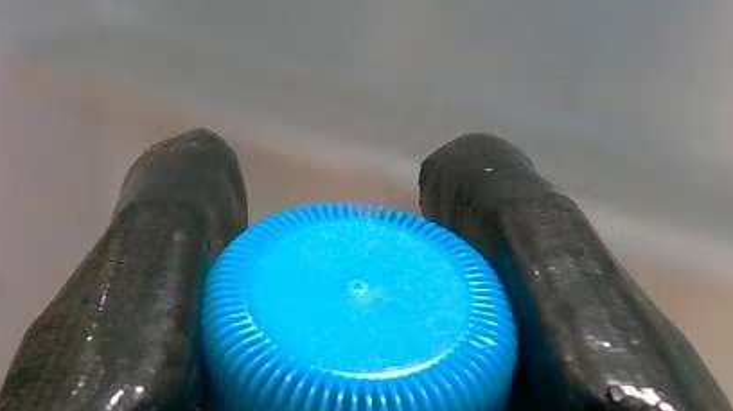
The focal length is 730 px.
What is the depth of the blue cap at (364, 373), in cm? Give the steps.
True span ≈ 2.6 cm
Endpoints: (209, 373), (511, 373)
Span in pixels = 511 - 209 = 302 px
Distance from the camera = focal length · true span / span in pixels = 730 · 2.6 / 302 = 6.3 cm
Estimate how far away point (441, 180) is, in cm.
9.1
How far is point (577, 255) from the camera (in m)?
0.068
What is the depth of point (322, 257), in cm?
7.2
